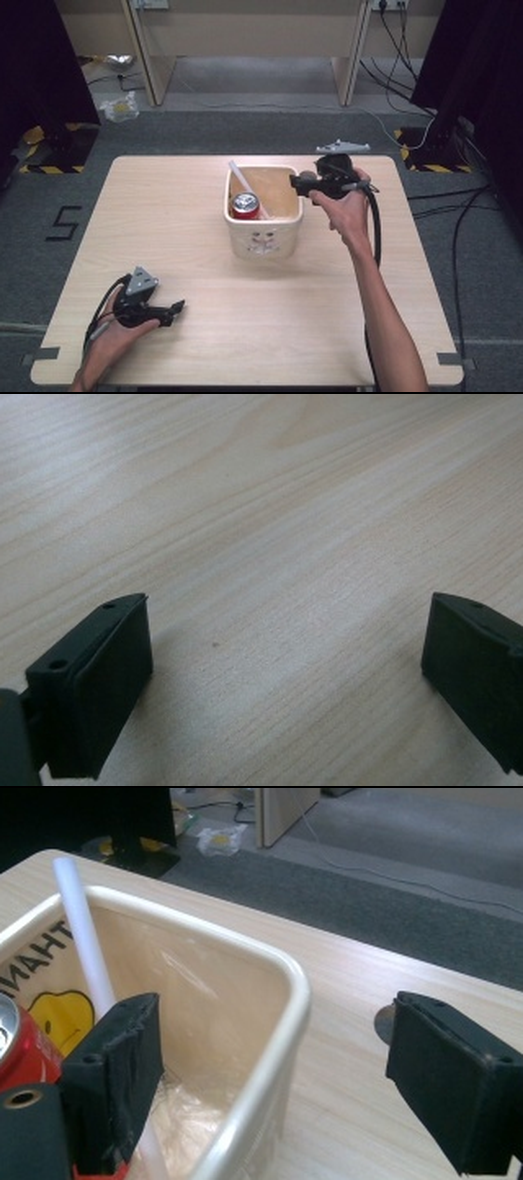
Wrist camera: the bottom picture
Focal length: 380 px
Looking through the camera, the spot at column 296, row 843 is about 174.0 centimeters away.
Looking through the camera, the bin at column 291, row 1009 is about 15.5 centimeters away.
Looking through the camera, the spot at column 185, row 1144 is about 25.6 centimeters away.
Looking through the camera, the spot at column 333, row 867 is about 160.9 centimeters away.
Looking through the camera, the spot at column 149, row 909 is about 19.9 centimeters away.
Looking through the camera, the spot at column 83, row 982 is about 23.9 centimeters away.
